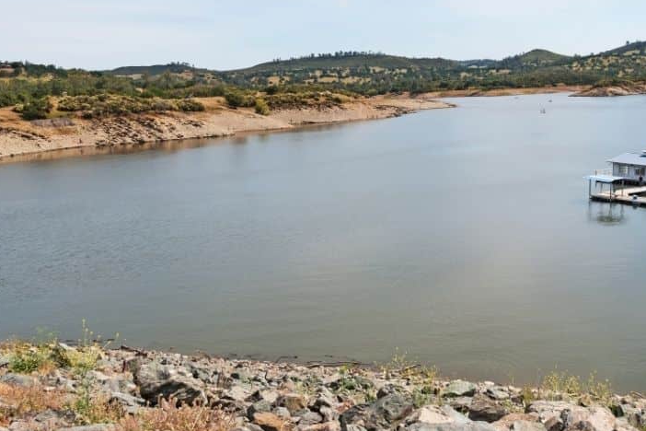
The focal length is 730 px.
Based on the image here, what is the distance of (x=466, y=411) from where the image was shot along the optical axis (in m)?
11.3

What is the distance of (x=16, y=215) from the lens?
122 ft

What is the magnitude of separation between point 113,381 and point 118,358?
12.6 feet

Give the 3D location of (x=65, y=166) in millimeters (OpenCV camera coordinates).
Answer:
(-20060, -3852, 58035)

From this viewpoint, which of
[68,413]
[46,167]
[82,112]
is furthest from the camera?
[82,112]

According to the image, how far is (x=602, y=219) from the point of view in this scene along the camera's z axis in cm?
3357

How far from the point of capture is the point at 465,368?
16.2 m

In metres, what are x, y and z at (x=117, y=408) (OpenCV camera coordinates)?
(-2.88, 2.71, 10.39)

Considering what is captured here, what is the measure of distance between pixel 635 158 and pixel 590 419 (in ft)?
128

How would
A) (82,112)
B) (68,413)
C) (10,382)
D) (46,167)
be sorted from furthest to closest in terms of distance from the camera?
(82,112) → (46,167) → (10,382) → (68,413)

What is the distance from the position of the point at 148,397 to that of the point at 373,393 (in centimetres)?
391

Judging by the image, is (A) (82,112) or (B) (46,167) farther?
(A) (82,112)

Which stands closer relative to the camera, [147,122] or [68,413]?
[68,413]

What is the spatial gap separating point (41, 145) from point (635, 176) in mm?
52057

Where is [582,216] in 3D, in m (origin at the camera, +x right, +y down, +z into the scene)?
(12.38, 0.07, 34.05)

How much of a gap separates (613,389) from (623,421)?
4.59 m

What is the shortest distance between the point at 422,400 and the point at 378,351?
5.34 m

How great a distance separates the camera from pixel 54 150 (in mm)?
69297

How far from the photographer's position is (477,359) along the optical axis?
16637mm

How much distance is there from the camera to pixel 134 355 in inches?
668

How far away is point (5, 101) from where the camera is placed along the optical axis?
76725mm

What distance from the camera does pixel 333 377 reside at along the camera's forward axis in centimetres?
1470

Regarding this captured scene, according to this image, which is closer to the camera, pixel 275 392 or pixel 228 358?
pixel 275 392
